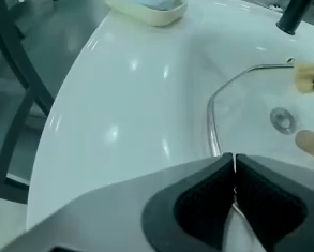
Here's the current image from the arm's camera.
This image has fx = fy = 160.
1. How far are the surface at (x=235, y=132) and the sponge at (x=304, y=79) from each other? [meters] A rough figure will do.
0.14
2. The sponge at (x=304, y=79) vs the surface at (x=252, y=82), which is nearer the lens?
sponge at (x=304, y=79)
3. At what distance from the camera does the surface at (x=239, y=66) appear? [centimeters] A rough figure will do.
22
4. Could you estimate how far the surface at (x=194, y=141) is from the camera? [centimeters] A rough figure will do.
13
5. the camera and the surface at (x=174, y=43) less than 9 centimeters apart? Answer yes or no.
No.
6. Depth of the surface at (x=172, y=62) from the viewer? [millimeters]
159
